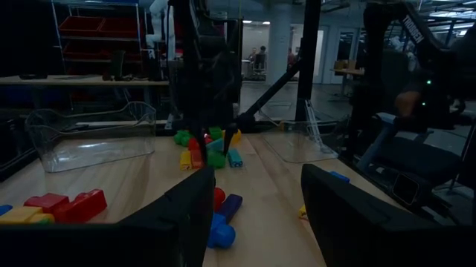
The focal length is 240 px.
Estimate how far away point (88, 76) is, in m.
3.17
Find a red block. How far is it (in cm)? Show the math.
Pixel: (50, 201)
Edges: (24, 203), (66, 203)
Apparent size = 66 − 24 = 42 px
Real size ≈ 5.9 cm
Distance from the camera = focal length × real size / apparent size = 240 × 5.9 / 42 = 33.7 cm
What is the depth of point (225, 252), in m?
0.31
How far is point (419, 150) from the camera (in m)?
1.54
